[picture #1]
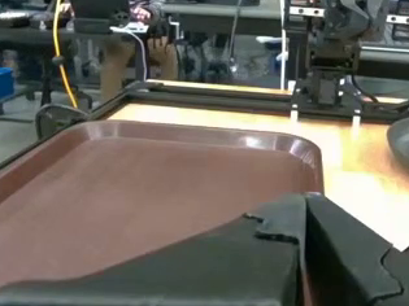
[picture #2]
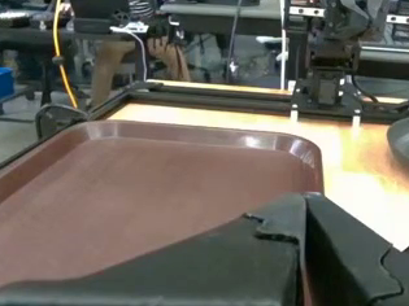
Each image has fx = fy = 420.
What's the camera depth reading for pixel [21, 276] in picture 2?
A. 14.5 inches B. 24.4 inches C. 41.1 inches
A.
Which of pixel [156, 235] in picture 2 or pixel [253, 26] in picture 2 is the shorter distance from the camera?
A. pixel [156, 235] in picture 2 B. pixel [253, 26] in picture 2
A.
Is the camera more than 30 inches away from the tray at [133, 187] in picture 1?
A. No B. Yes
A.
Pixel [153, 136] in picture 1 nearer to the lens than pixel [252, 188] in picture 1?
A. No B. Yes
A.
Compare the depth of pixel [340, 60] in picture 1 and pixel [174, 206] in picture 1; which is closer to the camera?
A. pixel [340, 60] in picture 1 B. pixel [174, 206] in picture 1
B.
